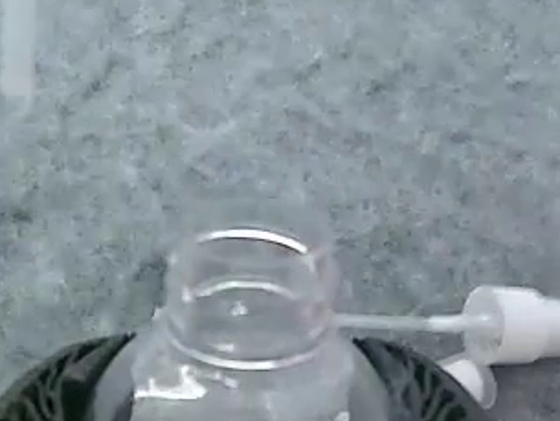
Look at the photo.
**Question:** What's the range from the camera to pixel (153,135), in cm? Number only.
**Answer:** 25.5

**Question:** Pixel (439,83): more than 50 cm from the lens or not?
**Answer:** no

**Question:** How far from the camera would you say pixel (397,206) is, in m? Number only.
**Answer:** 0.267

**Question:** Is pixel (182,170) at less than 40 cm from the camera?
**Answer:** yes

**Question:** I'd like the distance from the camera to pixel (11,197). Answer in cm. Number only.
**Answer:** 23.3

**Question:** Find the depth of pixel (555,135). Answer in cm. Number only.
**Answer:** 30.2

